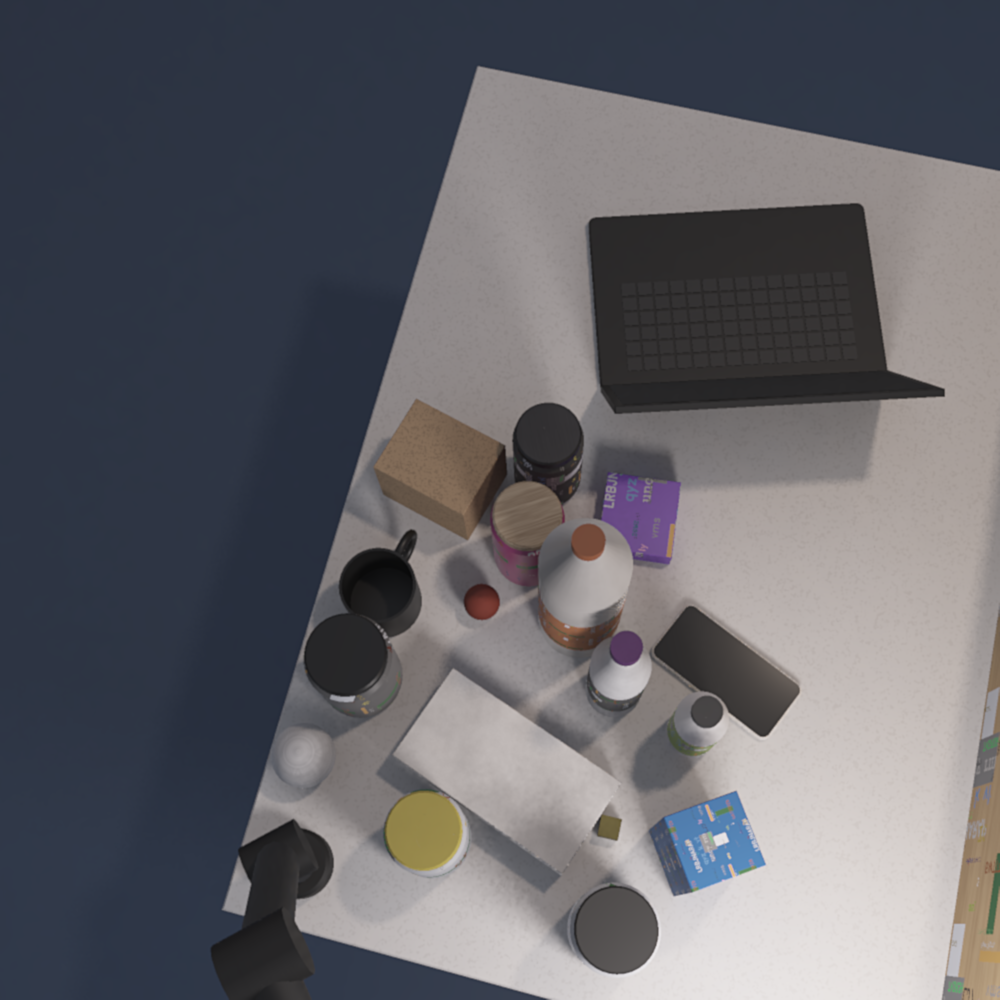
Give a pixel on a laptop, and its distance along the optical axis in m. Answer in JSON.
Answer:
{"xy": [739, 310], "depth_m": 1.552}

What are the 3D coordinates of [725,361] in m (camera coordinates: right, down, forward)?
(0.259, -0.159, 1.534)

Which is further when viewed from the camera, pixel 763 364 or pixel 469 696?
pixel 763 364

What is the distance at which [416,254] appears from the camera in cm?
249.3

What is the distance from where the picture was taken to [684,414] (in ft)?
5.015

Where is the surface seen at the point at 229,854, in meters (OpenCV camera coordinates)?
(-0.440, 0.577, 2.172)

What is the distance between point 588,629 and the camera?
4.294ft

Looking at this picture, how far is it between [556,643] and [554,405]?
0.252 meters

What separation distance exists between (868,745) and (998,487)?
1.086ft

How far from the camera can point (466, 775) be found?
1.364 m

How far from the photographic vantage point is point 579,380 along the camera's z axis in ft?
5.069

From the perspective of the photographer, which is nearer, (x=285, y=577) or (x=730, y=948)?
(x=730, y=948)

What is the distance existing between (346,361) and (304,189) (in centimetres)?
36.9

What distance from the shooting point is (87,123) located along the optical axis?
2.600 meters

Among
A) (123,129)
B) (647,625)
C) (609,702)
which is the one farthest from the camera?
(123,129)

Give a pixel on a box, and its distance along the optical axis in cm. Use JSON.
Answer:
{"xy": [507, 771], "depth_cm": 136.5}

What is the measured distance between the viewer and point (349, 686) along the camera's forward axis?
1.310 meters

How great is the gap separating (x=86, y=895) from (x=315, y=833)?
972mm

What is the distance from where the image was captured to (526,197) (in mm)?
1620
